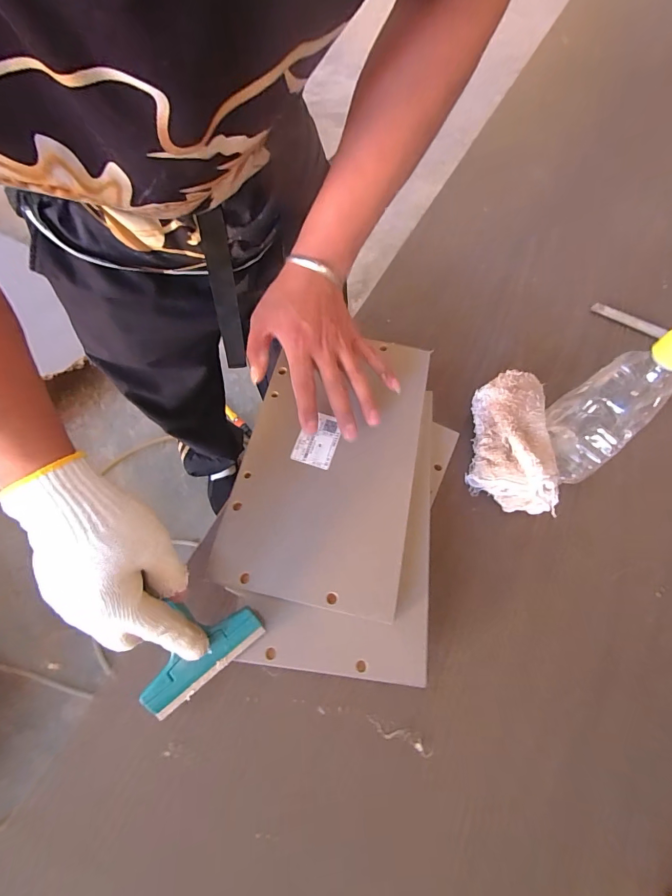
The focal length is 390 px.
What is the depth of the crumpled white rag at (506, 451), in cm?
43.1
